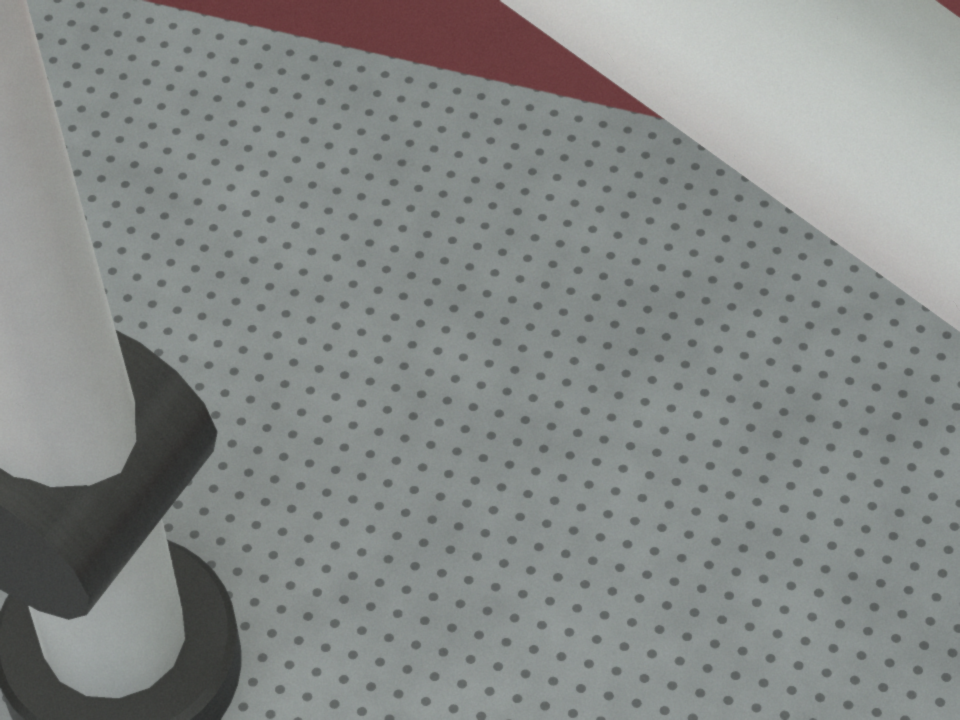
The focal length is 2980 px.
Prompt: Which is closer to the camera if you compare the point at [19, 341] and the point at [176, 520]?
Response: The point at [19, 341]

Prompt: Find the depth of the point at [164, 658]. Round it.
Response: 5 ft

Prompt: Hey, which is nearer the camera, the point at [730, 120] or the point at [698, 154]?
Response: The point at [730, 120]

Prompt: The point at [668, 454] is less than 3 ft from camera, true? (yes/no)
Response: No

